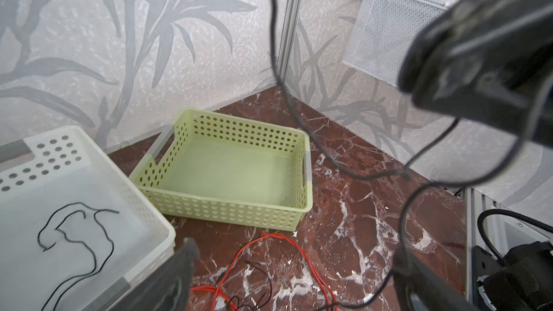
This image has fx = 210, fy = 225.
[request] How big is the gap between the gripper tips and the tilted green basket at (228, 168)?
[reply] approx 40.5cm
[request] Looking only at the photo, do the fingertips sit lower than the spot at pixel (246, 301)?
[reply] no
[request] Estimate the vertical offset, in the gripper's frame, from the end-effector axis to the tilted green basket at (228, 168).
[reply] 17.6cm down
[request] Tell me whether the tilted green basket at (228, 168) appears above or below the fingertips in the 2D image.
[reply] above
